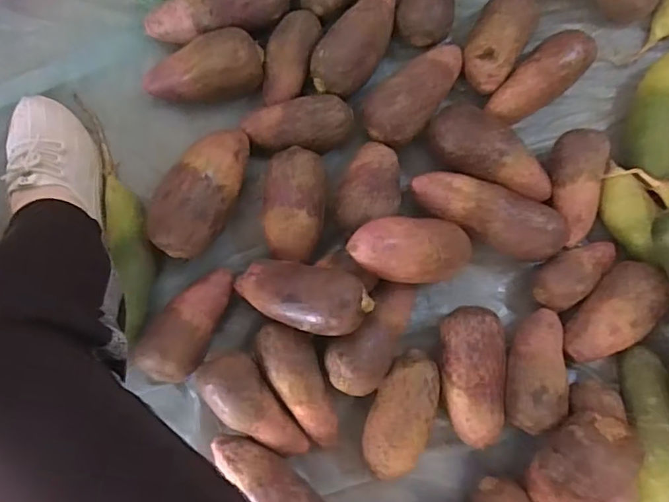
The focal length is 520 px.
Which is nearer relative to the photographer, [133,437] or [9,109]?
[133,437]

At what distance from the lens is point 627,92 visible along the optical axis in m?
0.74

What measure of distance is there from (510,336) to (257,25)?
49.1 cm

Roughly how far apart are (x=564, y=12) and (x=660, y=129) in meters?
0.21

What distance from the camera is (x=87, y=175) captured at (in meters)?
0.59

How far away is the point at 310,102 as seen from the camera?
60.7cm

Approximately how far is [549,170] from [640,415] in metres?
0.31

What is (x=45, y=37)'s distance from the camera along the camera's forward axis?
0.69m

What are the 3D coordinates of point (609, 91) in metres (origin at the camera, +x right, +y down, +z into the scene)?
(0.368, -0.214, 0.725)

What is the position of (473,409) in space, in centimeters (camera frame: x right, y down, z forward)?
(14.8, 17.0, 57.3)

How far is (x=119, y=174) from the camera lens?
0.63m

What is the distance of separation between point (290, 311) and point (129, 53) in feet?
1.32

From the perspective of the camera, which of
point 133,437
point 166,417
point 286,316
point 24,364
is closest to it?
point 24,364

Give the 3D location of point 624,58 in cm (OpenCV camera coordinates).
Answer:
(38.9, -25.9, 73.0)

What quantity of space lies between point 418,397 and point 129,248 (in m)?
0.36

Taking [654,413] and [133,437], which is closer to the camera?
[133,437]

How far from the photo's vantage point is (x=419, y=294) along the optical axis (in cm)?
64.4

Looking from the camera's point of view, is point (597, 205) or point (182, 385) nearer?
point (182, 385)

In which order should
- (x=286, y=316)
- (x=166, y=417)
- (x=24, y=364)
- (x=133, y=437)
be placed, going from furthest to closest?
(x=166, y=417)
(x=286, y=316)
(x=133, y=437)
(x=24, y=364)

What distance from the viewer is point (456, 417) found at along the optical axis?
577mm

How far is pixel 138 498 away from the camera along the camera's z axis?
10.75 inches

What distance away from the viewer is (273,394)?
57.1 cm

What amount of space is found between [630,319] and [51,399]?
1.940ft
